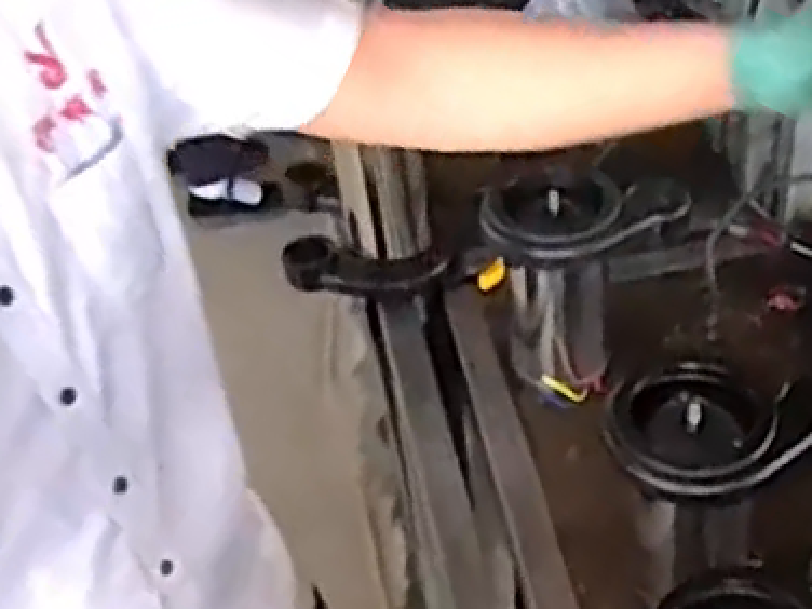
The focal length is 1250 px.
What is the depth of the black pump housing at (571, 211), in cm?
104.3
